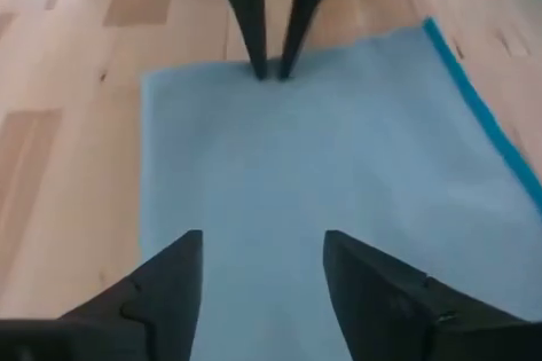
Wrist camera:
1. Is the light blue microfiber towel at pixel [362, 149] left or right of the gripper, and by how much (millimeters)?
Right by 56 mm
2. how much further forward from the gripper tips to the light blue microfiber towel at pixel [362, 149]
Report lengths in millimeters.
84 mm
